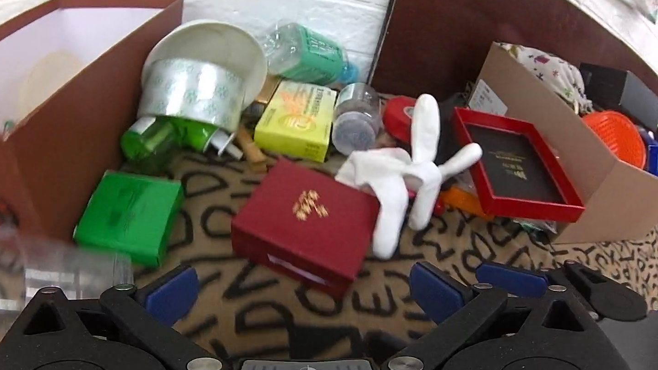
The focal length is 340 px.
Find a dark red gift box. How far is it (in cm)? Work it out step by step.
Position in the image: (305, 226)
Opposite edges: (248, 200), (366, 252)
Apparent span = √((366 − 248)² + (252 − 200)²) = 129 px
Physical span ≈ 8.0 cm
Depth = focal length × physical span / apparent span = 340 × 8.0 / 129 = 21.1 cm
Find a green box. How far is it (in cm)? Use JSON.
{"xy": [129, 214], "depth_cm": 20.0}
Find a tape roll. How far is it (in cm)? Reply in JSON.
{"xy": [193, 89], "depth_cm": 24.1}
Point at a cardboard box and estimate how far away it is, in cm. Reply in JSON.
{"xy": [33, 174], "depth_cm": 13.2}
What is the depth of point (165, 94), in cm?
23.7
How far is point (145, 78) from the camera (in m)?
0.255
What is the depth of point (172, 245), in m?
0.214
